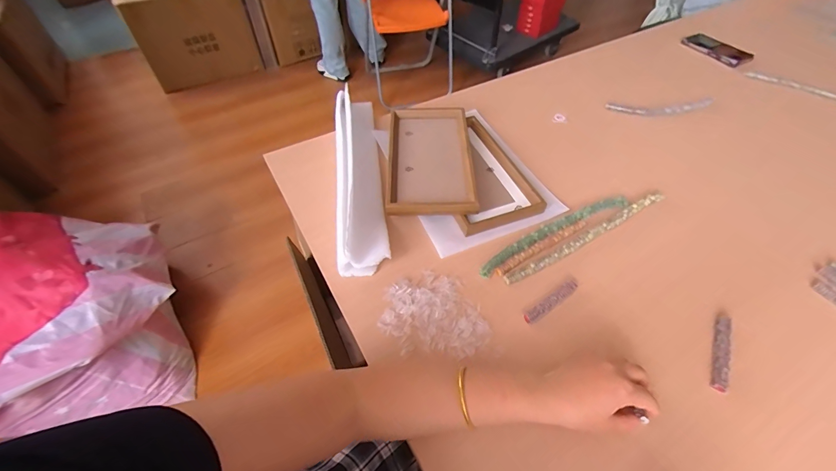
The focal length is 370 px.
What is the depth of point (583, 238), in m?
0.58
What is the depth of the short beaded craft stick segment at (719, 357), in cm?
47.6
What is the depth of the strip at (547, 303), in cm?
51.9
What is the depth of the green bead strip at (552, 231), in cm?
59.5
